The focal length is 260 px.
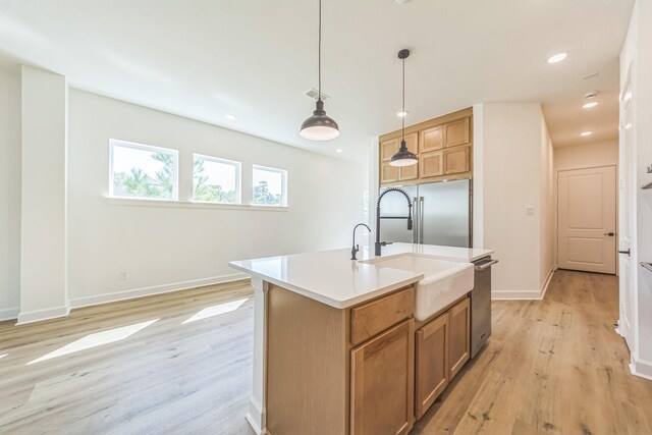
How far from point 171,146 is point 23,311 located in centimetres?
261

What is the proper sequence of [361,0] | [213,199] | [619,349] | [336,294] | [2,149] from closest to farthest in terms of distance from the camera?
1. [336,294]
2. [361,0]
3. [619,349]
4. [2,149]
5. [213,199]

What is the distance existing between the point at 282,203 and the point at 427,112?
10.6ft

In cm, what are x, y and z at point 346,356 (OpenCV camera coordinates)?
(8, 54, 100)

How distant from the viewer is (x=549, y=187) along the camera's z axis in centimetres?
480

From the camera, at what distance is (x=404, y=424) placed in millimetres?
1304

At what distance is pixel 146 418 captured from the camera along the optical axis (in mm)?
1530

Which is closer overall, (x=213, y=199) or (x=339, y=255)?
(x=339, y=255)

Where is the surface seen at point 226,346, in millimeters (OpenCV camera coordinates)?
(-915, 1192, 2369)

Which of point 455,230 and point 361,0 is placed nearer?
point 361,0

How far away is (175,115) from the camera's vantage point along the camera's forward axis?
4066 millimetres

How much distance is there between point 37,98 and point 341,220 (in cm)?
550

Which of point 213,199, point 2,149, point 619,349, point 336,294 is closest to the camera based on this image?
point 336,294

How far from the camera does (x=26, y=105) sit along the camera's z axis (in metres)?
2.81

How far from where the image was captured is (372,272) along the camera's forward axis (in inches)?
55.3

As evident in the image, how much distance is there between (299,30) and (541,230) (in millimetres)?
4104

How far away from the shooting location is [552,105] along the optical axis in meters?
3.68

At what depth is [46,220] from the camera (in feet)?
9.48

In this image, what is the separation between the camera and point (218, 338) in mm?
2514

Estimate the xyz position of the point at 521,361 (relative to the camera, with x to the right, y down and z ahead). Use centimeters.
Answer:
(161, 118, 212)

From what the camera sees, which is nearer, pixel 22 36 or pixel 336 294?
pixel 336 294

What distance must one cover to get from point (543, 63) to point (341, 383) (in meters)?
3.59

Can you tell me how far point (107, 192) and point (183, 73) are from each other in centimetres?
197
